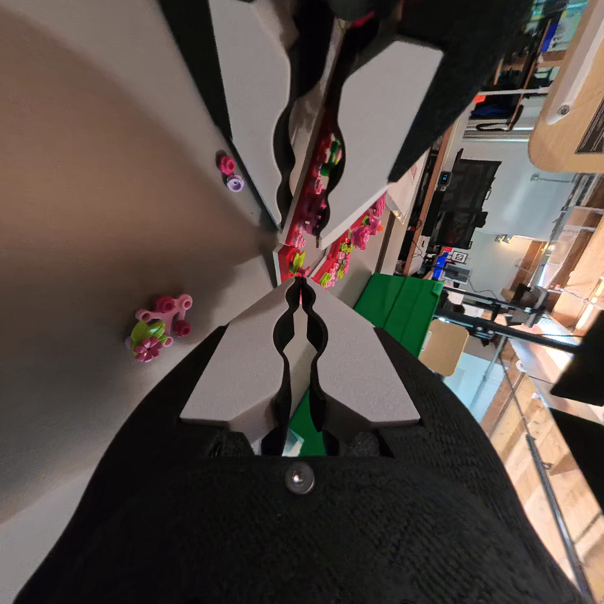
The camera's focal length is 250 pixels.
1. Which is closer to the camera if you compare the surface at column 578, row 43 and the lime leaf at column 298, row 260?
the lime leaf at column 298, row 260
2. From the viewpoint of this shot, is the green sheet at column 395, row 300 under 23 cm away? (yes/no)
no
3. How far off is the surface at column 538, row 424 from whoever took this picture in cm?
470.2 cm
